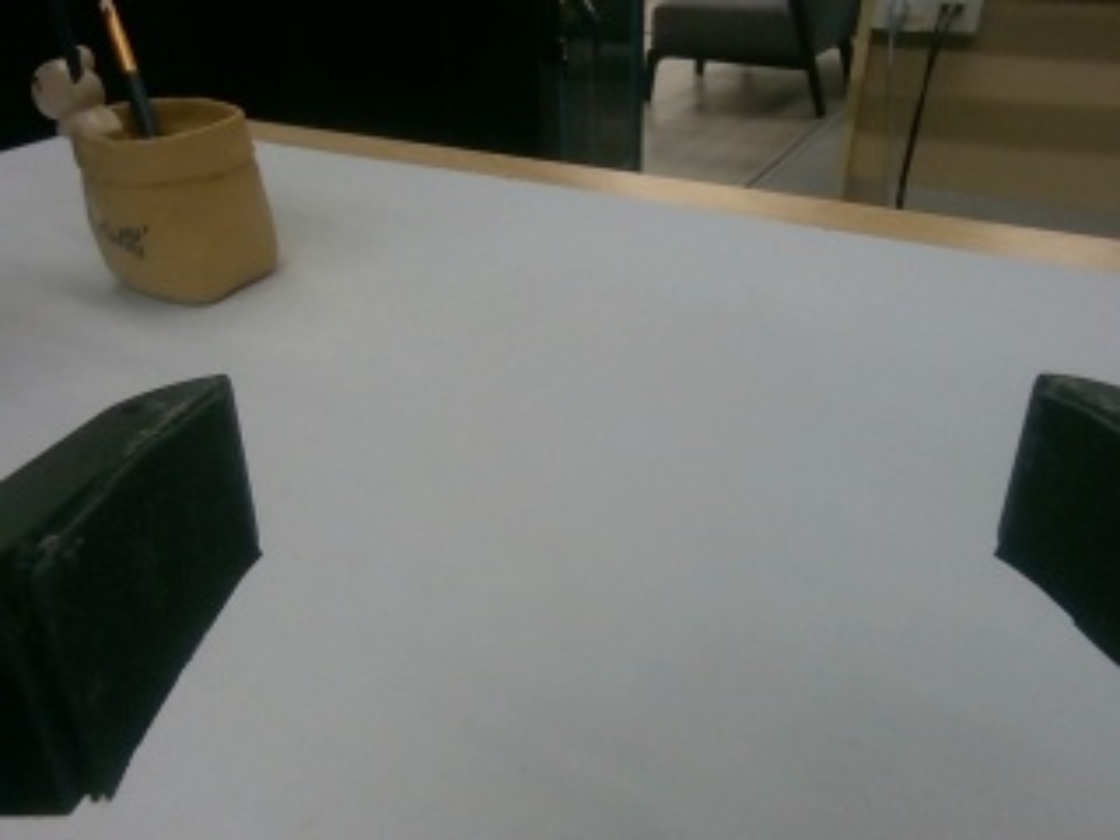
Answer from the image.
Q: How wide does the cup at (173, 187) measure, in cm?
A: 7.6 centimetres
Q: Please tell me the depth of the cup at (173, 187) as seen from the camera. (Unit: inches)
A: 12.8 inches
